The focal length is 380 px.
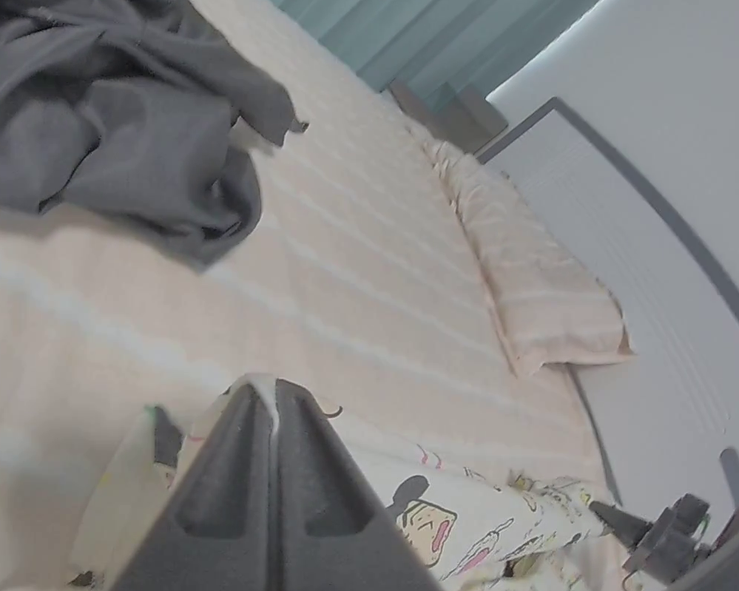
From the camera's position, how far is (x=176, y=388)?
194 millimetres

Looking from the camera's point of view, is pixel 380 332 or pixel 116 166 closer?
pixel 116 166

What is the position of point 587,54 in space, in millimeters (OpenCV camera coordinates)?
(905, -849, 1236)

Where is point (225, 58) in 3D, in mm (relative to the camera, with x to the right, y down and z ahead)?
(-106, -180, 240)

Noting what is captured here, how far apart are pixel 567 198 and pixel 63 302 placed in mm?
1265

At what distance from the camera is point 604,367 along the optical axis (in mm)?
905

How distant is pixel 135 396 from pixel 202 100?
0.603ft

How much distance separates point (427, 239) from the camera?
65.7cm

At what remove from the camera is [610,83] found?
1.149 m

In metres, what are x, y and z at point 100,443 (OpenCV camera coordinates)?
(-0.117, 0.076, 0.149)

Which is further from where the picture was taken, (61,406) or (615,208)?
(615,208)

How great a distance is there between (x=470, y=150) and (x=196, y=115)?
139.1 centimetres

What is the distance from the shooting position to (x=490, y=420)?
0.497 m

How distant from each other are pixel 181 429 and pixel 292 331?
0.397 ft

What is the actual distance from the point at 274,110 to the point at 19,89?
247mm

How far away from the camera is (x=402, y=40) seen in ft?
4.169

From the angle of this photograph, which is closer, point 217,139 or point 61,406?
point 61,406

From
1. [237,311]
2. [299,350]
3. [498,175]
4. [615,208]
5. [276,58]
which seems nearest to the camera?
[237,311]

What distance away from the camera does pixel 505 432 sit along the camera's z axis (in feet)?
1.708

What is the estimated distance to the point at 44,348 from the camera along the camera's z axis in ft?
0.467

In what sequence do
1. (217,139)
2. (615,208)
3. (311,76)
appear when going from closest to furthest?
(217,139), (311,76), (615,208)

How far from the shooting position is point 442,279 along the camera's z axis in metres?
0.608

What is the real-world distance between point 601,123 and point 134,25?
1411 mm
